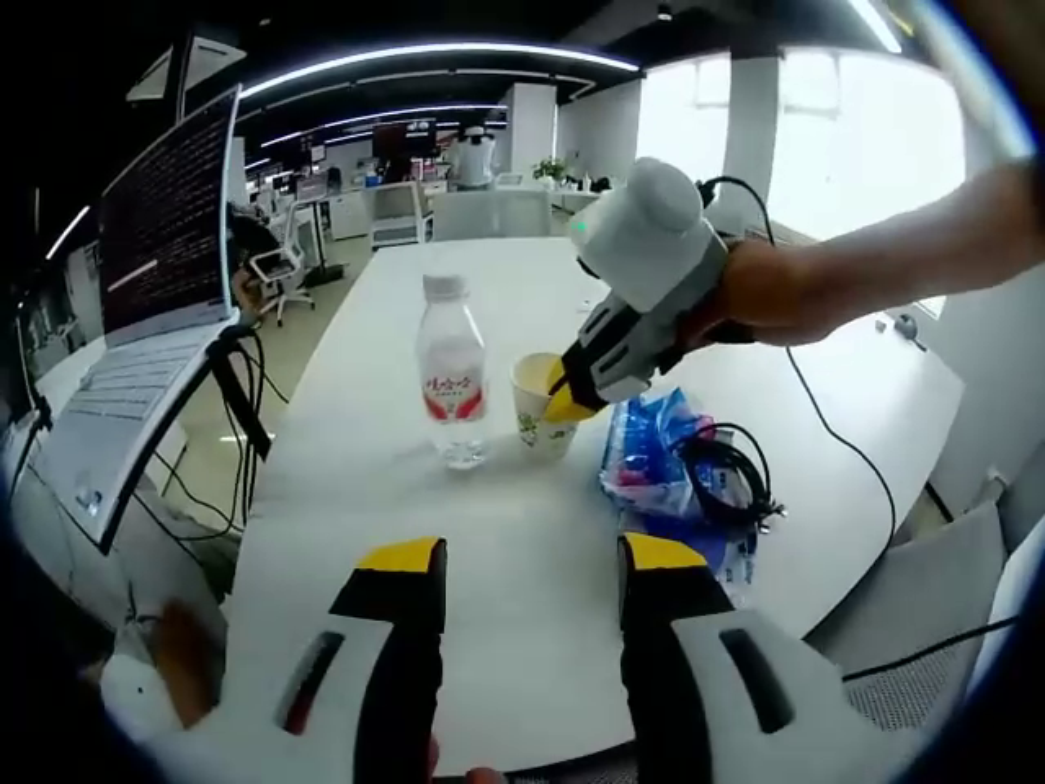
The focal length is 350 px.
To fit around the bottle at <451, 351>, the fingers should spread 4.7 cm.
